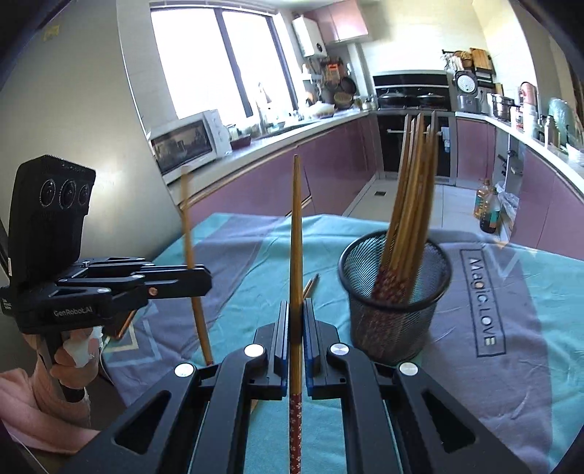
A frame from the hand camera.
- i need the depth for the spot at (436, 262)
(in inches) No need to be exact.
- 6 in.
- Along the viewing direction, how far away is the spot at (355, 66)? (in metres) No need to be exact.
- 1.81 m.
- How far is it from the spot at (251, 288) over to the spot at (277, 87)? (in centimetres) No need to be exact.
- 216 cm.
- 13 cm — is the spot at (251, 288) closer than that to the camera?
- No.
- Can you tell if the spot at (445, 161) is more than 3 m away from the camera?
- No.
